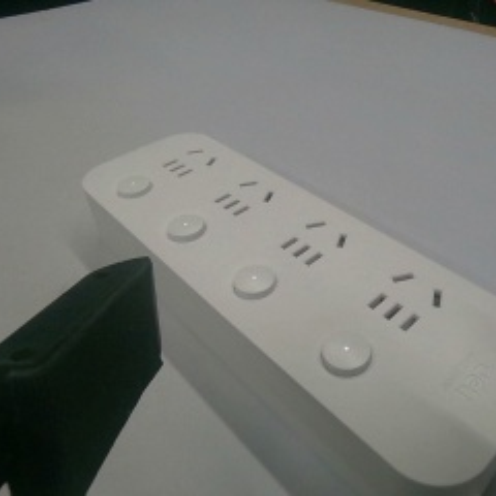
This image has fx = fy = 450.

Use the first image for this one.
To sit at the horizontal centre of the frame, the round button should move left.
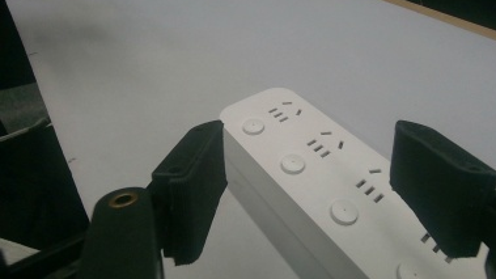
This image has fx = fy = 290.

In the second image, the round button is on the right.
